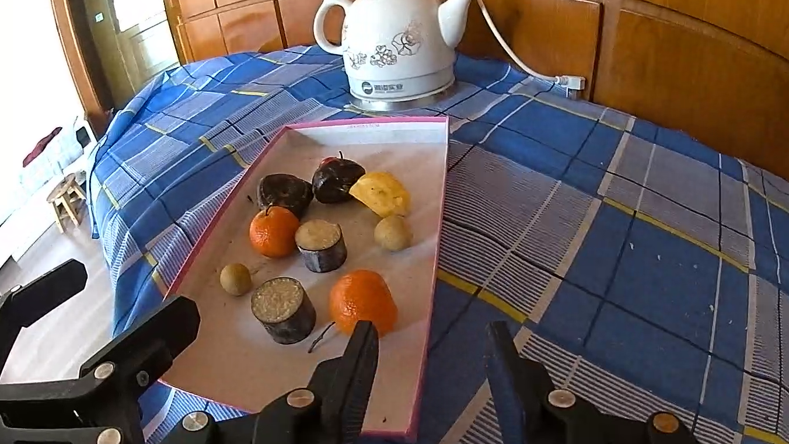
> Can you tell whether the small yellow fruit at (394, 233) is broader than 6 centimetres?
No
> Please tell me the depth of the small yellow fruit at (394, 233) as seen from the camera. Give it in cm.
24.4
